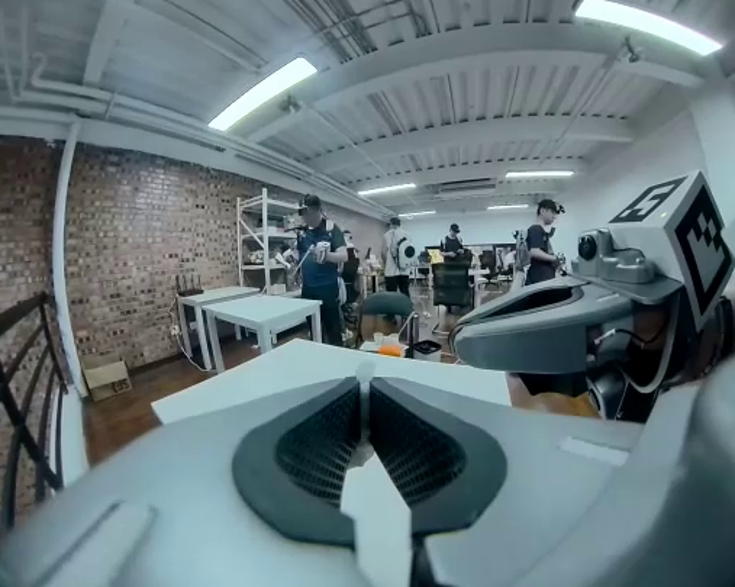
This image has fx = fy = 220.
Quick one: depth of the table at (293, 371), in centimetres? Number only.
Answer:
66.1
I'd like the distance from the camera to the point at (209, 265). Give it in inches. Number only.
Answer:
96.4
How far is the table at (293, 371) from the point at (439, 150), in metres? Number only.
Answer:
4.608
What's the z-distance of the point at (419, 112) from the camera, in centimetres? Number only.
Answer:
242.3
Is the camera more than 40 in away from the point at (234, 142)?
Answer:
Yep
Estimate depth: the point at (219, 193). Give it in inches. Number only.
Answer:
96.7
